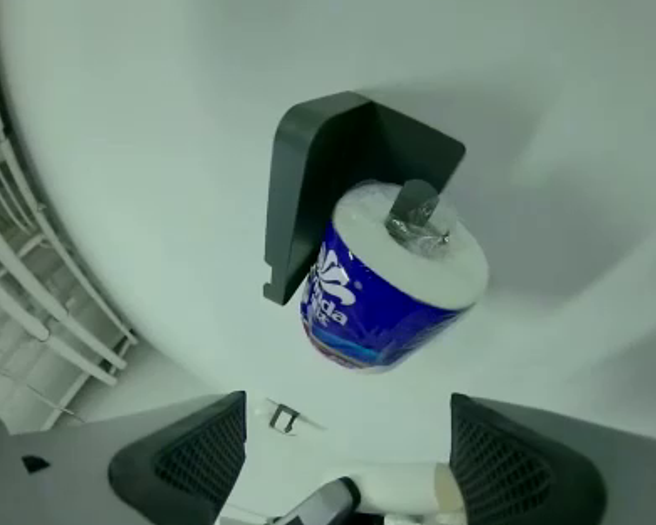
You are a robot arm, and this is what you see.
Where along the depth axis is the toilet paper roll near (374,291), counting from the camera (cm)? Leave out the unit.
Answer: 11
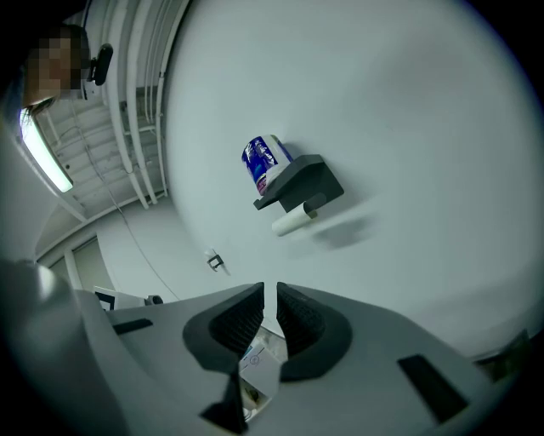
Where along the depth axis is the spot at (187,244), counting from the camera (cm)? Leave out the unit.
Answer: 193
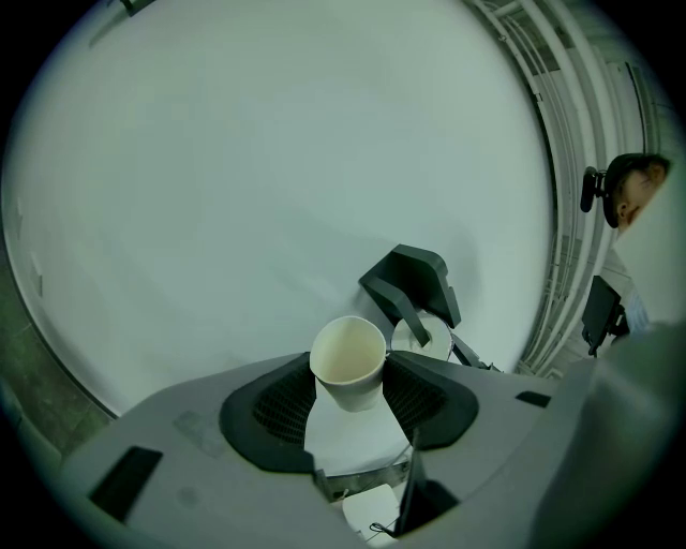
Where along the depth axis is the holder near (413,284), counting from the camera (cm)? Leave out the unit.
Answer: 30
